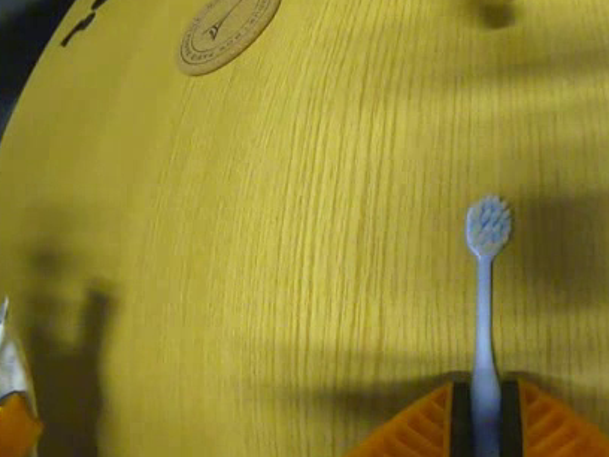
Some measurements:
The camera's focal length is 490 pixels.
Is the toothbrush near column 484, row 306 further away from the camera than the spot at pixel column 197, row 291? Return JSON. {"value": false}
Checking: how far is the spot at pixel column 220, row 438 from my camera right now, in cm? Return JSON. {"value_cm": 20.7}
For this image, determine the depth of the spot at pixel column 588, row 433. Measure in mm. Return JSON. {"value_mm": 94}
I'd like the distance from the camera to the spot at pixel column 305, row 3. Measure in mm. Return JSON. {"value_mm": 262}
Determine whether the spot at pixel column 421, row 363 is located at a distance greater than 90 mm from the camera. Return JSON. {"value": true}
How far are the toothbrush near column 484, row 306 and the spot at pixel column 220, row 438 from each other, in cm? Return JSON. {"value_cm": 14.5}
